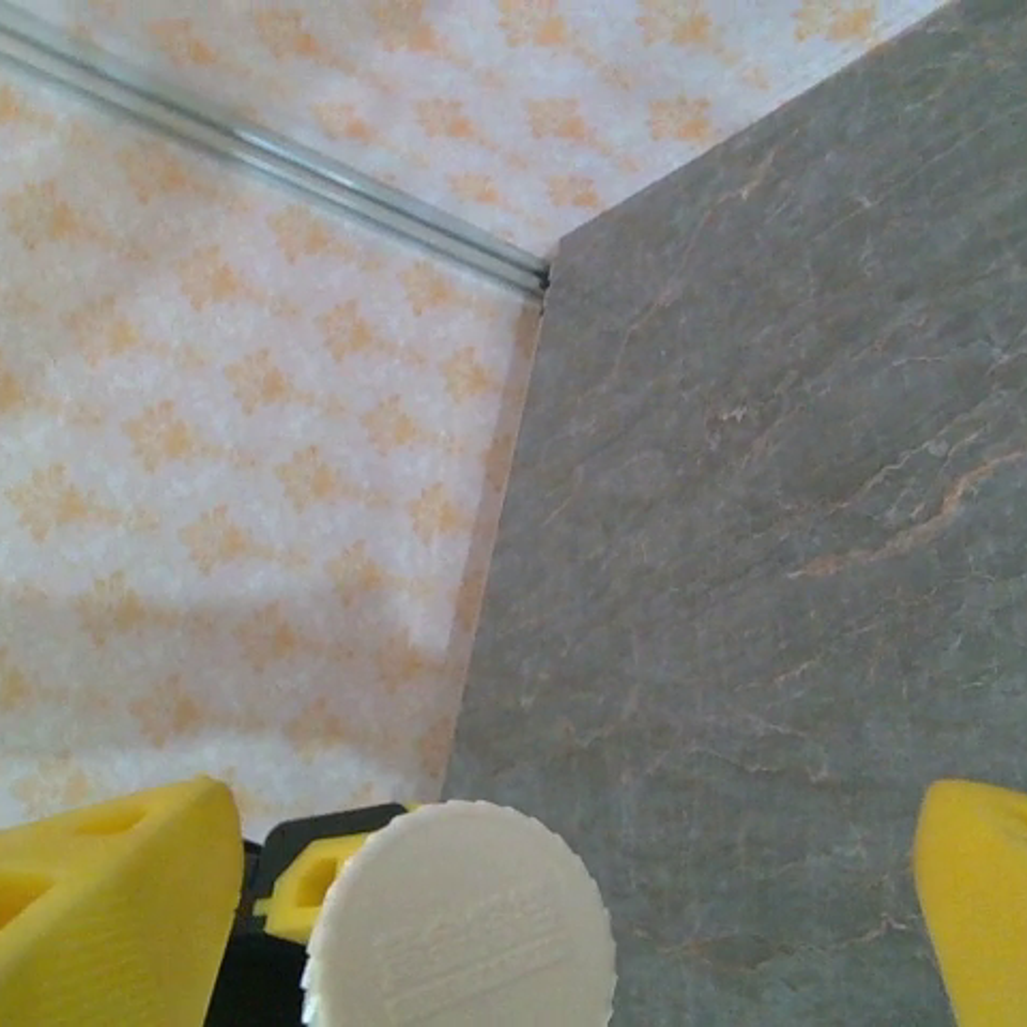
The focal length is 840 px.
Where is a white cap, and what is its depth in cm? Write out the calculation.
Position in the image: (465, 918)
Edge pixels: (319, 914), (606, 914)
Apparent span = 606 - 319 = 287 px
Actual span: about 4.2 cm
Distance from the camera = focal length * actual span / apparent span = 840 * 4.2 / 287 = 12.3 cm
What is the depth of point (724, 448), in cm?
51.5
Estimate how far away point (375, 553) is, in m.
0.777
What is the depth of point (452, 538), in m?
0.819
